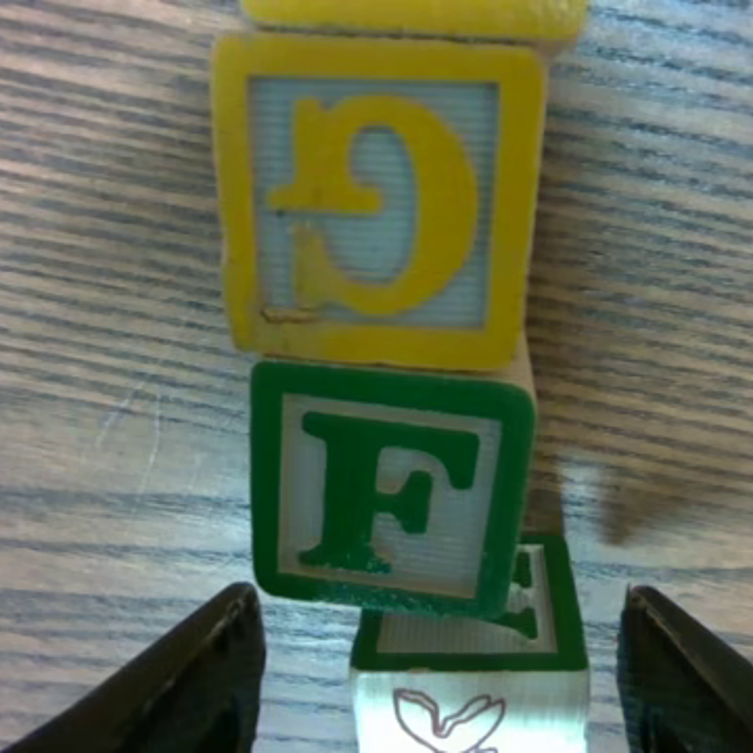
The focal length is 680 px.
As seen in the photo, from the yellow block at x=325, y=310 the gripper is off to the right.
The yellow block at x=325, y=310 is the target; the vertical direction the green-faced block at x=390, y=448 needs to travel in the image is up.
